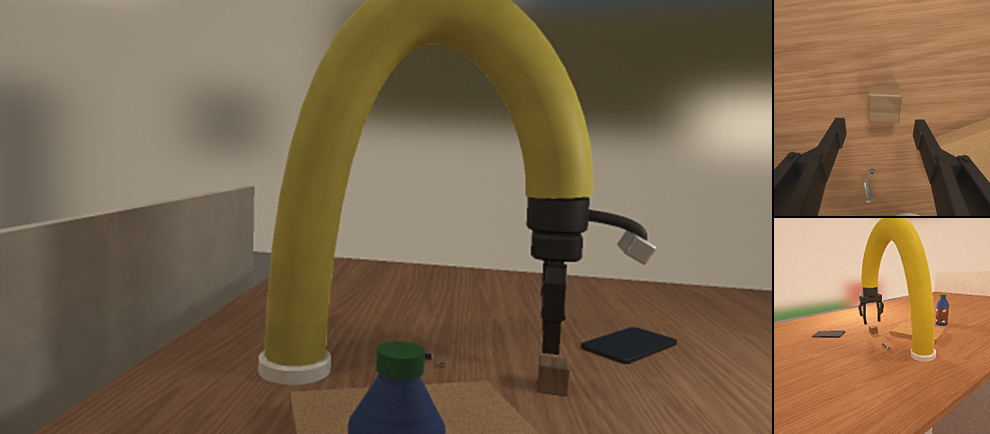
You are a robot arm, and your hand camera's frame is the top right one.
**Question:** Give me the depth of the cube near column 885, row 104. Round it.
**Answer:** Around 15 centimetres.

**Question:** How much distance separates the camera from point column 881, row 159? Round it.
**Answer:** Around 24 centimetres.

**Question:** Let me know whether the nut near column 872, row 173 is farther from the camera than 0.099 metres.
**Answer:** Yes.

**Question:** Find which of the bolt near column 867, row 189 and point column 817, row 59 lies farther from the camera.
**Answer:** The bolt near column 867, row 189.

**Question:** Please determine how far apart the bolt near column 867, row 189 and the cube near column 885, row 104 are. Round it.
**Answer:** Around 18 centimetres.

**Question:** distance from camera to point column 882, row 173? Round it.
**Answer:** Around 25 centimetres.

